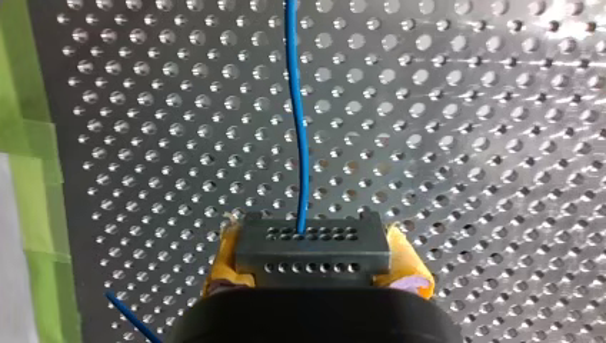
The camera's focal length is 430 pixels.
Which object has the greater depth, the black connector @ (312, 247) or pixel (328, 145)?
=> pixel (328, 145)
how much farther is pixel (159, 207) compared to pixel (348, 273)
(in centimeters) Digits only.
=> 20.6
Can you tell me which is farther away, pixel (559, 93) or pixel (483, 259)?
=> pixel (483, 259)
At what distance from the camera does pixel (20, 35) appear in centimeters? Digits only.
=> 28.7
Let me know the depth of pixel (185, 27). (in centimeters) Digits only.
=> 27.1
